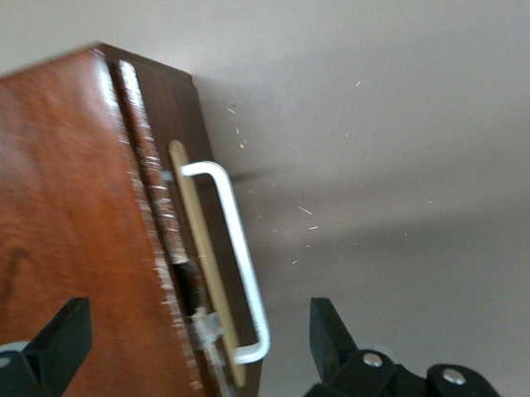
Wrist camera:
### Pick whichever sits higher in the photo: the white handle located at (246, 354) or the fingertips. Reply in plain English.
In the photo, the fingertips appear higher than the white handle located at (246, 354).

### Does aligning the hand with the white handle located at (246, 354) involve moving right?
yes

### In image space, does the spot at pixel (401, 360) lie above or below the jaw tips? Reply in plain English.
The spot at pixel (401, 360) appears below the jaw tips in the picture.

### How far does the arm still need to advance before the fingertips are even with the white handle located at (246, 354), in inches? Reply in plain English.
The forward distance from the fingertips along the gripper's axis to the white handle located at (246, 354) is 4.5 in.

